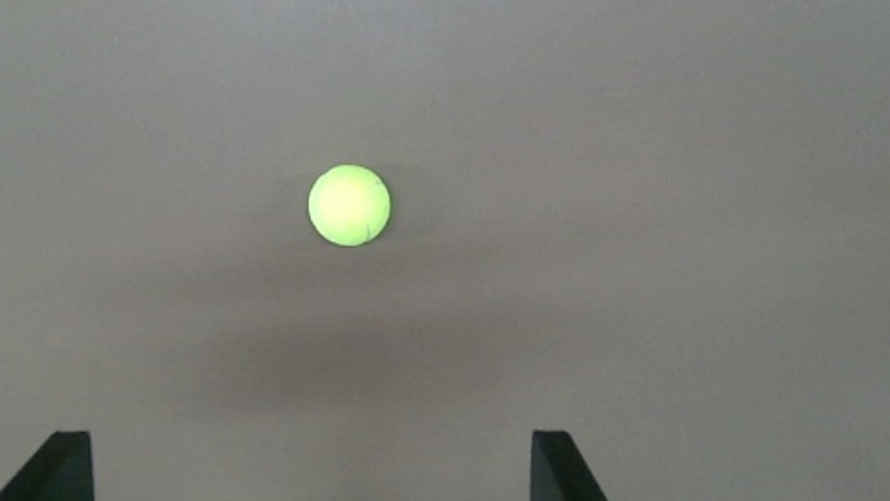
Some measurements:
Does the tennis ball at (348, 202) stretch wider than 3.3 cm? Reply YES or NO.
YES.
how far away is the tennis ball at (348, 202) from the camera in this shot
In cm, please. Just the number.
58.9
